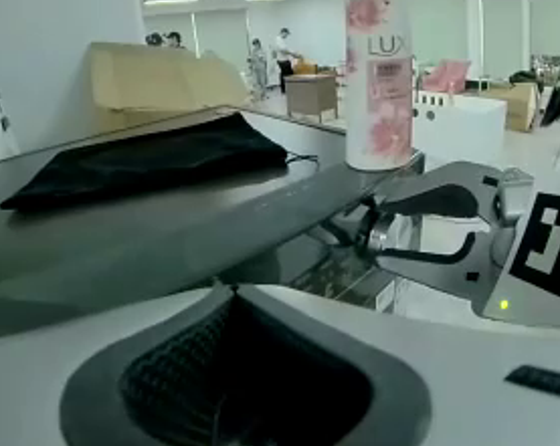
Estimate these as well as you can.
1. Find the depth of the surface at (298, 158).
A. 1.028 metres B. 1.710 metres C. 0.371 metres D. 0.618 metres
C
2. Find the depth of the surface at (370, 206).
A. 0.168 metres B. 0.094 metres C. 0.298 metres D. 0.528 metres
C
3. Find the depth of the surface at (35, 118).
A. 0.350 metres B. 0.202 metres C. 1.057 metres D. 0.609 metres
C
